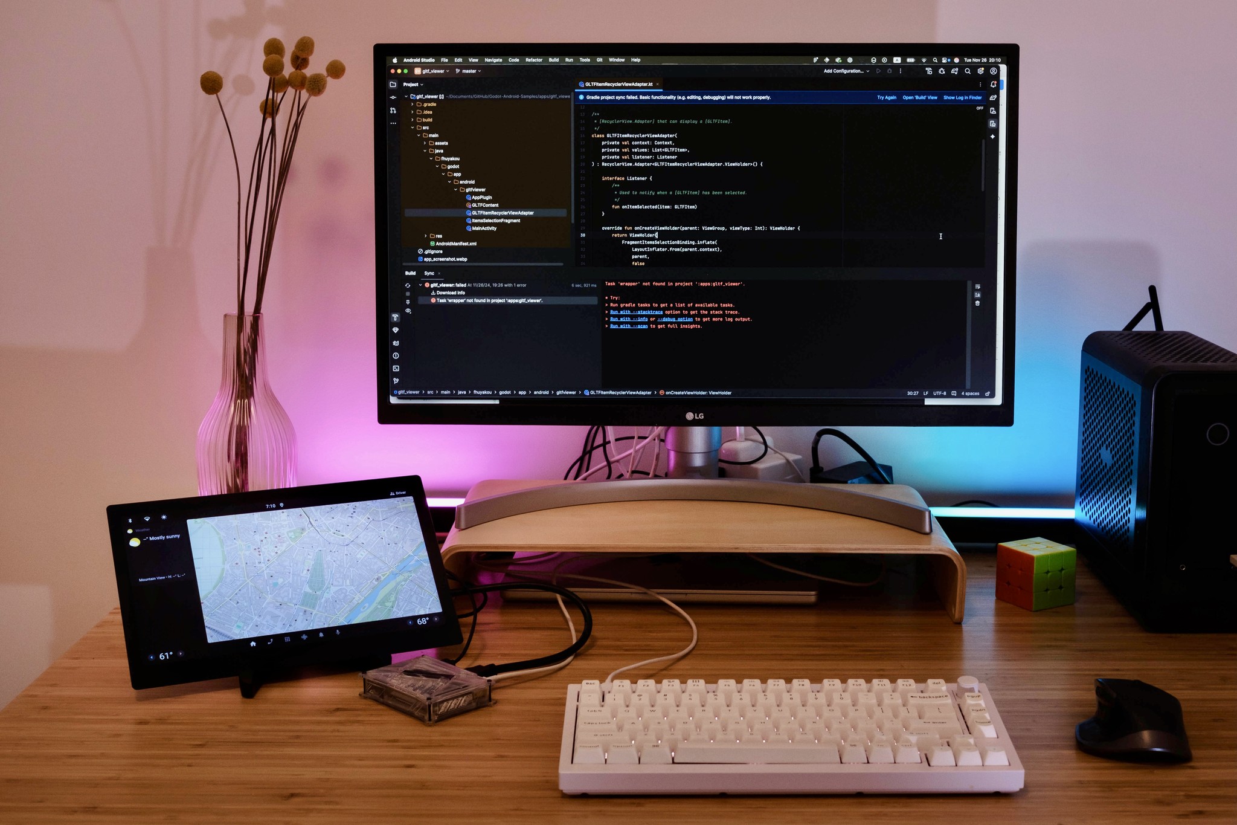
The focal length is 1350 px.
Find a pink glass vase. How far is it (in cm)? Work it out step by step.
Position in the image: (245, 420)
Edge pixels: (244, 315), (246, 490)
Size in the image = sqrt((246 - 244)^2 + (490 - 315)^2) = 175 px
Real size ≈ 17.9 cm
Distance from the camera = focal length * real size / size in the image = 1350 * 17.9 / 175 = 138.1 cm
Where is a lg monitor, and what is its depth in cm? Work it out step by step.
Position in the image: (696, 231)
Edge pixels: (379, 231), (1012, 236)
Size in the image = sqrt((1012 - 379)^2 + (236 - 231)^2) = 633 px
Real size ≈ 60.4 cm
Distance from the camera = focal length * real size / size in the image = 1350 * 60.4 / 633 = 128.8 cm
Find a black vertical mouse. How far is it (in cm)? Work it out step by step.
Position in the image: (1135, 724)
Edge pixels: (1080, 723), (1189, 741)
Size in the image = sqrt((1189 - 1080)^2 + (741 - 723)^2) = 110 px
Real size ≈ 8.3 cm
Distance from the camera = focal length * real size / size in the image = 1350 * 8.3 / 110 = 101.9 cm
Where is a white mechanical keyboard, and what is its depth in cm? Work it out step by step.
Position in the image: (784, 736)
Edge pixels: (565, 736), (1011, 743)
Size in the image = sqrt((1011 - 565)^2 + (743 - 736)^2) = 446 px
Real size ≈ 32.6 cm
Distance from the camera = focal length * real size / size in the image = 1350 * 32.6 / 446 = 98.7 cm
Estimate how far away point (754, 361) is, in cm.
130.2
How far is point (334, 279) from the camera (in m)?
1.515
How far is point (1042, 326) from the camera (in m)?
1.495
